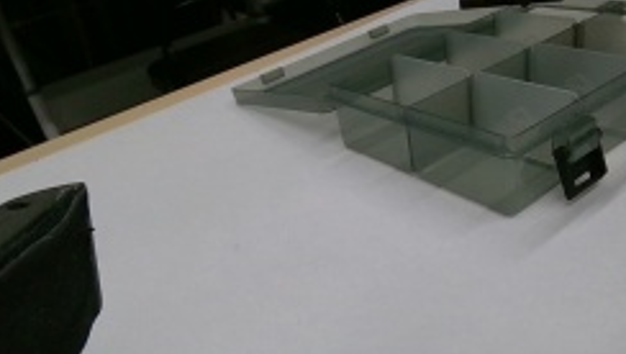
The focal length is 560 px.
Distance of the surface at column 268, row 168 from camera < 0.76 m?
Yep
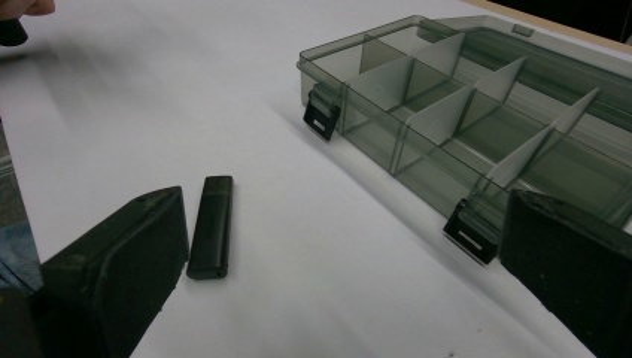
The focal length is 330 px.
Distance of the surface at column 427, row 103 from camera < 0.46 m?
Yep
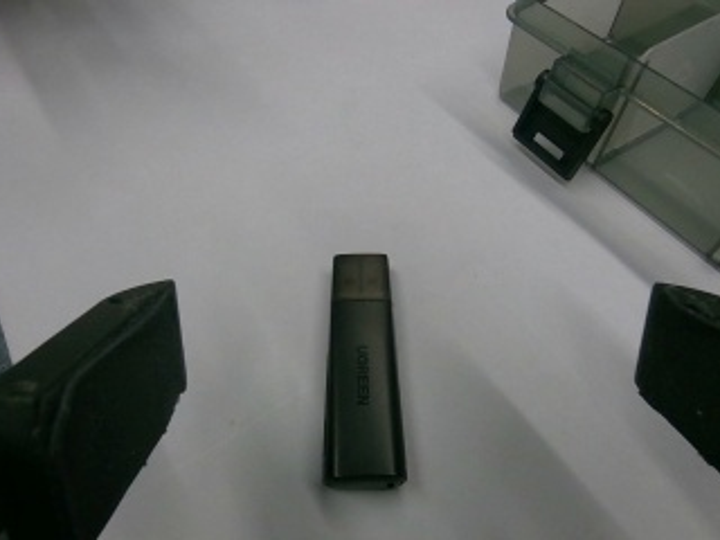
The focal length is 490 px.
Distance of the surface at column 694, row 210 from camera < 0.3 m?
Yep
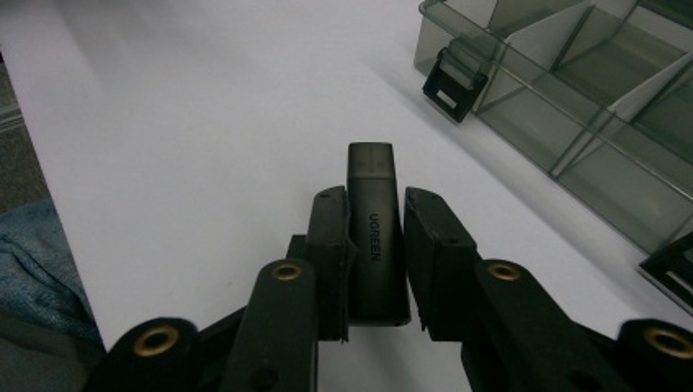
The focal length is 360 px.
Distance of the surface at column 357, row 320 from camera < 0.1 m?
Yep
